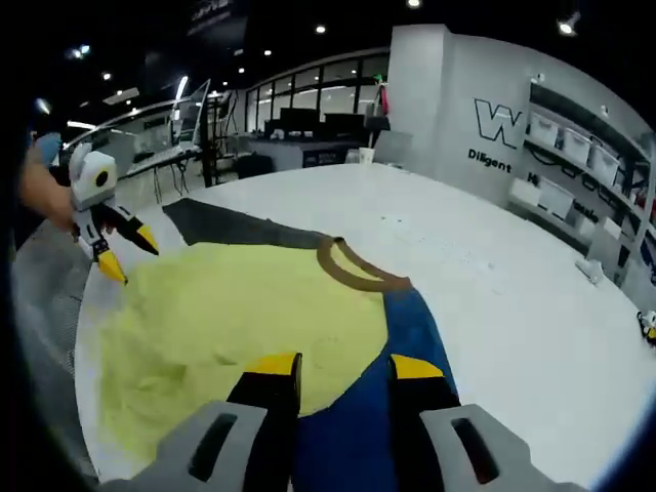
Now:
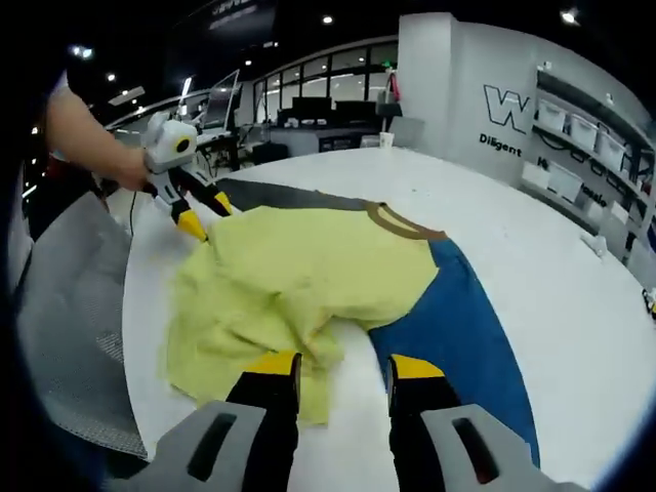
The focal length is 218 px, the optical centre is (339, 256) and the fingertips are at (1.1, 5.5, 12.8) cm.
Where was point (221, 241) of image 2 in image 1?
[146, 290]
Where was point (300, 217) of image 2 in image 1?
[239, 258]
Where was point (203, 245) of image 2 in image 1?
[127, 291]
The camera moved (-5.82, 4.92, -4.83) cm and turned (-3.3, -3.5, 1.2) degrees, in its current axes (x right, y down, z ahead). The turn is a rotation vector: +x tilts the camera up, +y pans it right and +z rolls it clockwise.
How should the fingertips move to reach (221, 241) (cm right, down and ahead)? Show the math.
In image 1: (146, 290)
Lens distortion: too large to triangulate
Depth by eye ≈ 22.8 cm
Right of the camera ≈ -13.8 cm
Down from the camera ≈ -1.8 cm
Offset = (right, down, depth) - fingertips = (-13.8, -1.8, 22.8) - (1.1, 5.5, 12.8) = (-14.9, -7.3, 10.0) cm
Between the fingers? no
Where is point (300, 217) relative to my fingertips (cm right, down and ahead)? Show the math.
In image 1: (239, 258)
Lens distortion: too large to triangulate
Depth by eye ≈ 33.3 cm
Right of the camera ≈ -6.1 cm
Down from the camera ≈ -6.1 cm
Offset = (right, down, depth) - fingertips = (-6.1, -6.1, 33.3) - (1.1, 5.5, 12.8) = (-7.2, -11.6, 20.5) cm
Between the fingers? no
